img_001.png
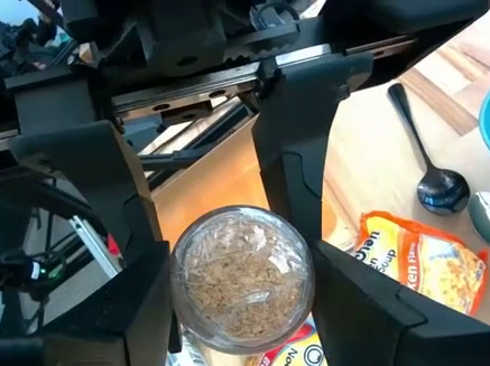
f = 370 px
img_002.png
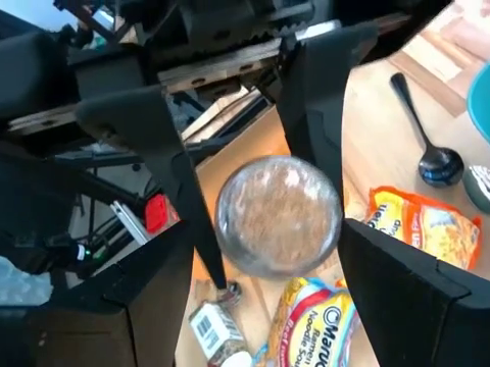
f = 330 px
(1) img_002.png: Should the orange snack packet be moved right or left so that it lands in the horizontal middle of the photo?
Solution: Left.
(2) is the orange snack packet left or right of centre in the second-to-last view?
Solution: Right.
